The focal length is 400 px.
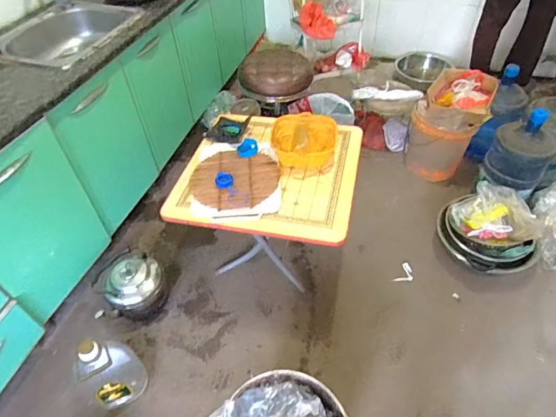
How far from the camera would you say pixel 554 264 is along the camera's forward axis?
1.58m

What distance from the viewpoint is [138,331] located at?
1.48 m

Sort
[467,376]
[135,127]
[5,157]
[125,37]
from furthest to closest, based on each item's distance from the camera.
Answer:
1. [135,127]
2. [125,37]
3. [467,376]
4. [5,157]

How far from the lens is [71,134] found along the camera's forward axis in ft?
4.53

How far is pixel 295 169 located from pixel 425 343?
78.4 cm

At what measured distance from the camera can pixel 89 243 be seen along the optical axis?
1.57m

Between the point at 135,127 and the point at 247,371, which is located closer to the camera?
the point at 247,371

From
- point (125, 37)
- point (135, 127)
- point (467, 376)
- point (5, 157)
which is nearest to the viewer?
point (5, 157)

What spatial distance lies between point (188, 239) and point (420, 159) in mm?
1182

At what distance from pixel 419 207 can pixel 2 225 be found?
5.646 ft

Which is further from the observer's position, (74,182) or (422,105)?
(422,105)

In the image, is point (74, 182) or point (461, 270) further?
point (461, 270)

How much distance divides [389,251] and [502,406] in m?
0.66

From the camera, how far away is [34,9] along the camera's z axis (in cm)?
180.0

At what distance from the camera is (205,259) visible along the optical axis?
1.73m

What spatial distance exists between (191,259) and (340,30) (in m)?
1.57

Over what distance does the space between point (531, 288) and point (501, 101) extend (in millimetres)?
959

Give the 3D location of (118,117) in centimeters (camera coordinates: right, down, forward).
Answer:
(-63.9, -36.4, 161.1)

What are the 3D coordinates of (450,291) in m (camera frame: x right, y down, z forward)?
(0.677, 0.327, 1.541)

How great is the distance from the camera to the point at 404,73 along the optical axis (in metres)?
2.69

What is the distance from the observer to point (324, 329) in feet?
4.68

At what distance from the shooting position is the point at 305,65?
1725 mm

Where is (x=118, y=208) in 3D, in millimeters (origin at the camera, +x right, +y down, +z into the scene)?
(-686, 1, 1729)
